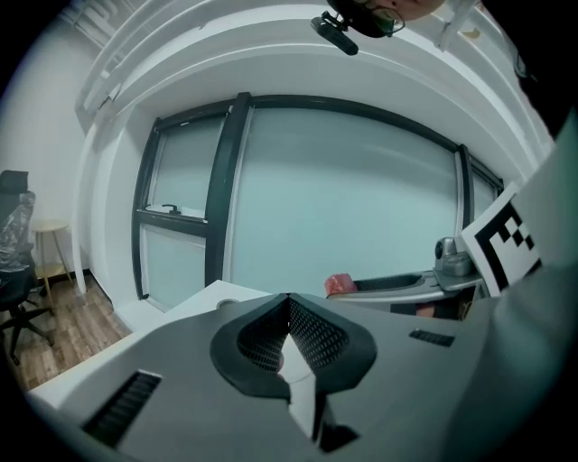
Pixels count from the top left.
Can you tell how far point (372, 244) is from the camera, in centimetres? about 69.2 cm
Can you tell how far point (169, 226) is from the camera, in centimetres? about 77.8 cm
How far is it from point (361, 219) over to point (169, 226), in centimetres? about 124.2 cm
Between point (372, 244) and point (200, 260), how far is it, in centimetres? about 108.8 cm
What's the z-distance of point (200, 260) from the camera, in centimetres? about 82.3 cm
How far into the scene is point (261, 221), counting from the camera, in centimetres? about 75.8 cm
